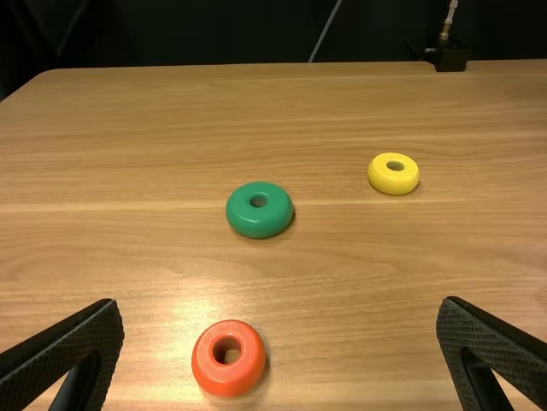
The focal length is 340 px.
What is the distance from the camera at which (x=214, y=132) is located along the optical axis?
1.341 ft

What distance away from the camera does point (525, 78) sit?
51.2cm

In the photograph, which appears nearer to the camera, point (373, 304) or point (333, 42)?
point (373, 304)

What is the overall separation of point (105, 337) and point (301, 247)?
20.8 centimetres

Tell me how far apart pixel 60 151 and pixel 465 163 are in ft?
1.494

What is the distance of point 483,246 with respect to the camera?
27.0 cm

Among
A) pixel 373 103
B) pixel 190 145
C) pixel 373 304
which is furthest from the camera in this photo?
pixel 373 103

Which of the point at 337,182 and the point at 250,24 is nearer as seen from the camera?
the point at 337,182

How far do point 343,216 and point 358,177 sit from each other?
2.36 inches

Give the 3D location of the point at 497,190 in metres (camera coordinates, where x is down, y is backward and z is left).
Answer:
(-0.013, -0.320, -0.214)

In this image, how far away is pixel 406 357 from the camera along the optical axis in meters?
0.206

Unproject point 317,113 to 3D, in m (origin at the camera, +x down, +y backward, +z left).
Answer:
(-0.119, -0.439, -0.054)

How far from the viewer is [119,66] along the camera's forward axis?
2.012 feet

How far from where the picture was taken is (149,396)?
0.632ft

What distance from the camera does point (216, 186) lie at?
0.333 meters

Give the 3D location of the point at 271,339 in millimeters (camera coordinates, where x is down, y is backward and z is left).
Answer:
(88, -216, 3)

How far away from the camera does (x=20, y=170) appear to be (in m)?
0.359

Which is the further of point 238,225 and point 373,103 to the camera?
point 373,103

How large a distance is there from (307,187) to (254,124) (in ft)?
0.450

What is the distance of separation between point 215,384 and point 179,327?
0.057 meters

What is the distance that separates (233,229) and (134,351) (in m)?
0.118

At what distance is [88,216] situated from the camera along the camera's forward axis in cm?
30.5

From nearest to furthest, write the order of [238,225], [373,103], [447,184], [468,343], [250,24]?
[468,343] → [238,225] → [447,184] → [373,103] → [250,24]
